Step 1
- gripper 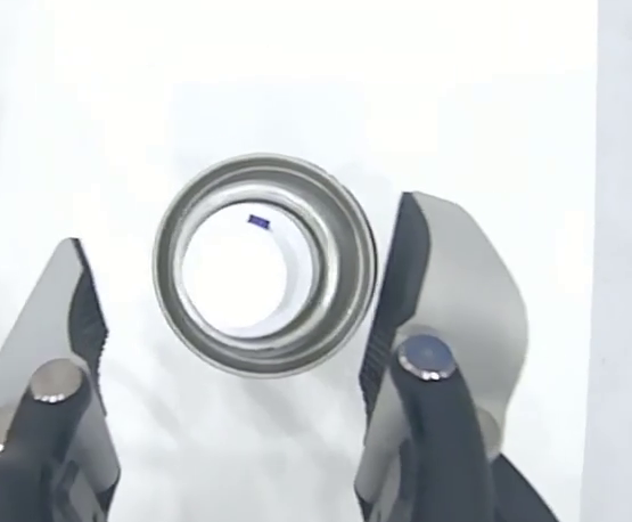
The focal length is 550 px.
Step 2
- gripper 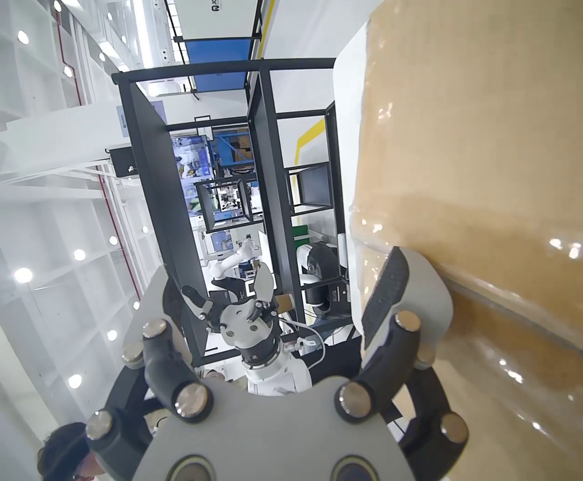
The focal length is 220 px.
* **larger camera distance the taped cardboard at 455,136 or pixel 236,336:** pixel 236,336
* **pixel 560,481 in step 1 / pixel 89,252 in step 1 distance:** 184 millimetres
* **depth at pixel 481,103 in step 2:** 61 millimetres
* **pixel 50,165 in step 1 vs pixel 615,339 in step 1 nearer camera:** pixel 50,165 in step 1
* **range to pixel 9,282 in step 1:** 208 millimetres
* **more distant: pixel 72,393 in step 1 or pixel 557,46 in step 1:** pixel 557,46 in step 1
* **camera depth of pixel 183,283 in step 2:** 595 millimetres
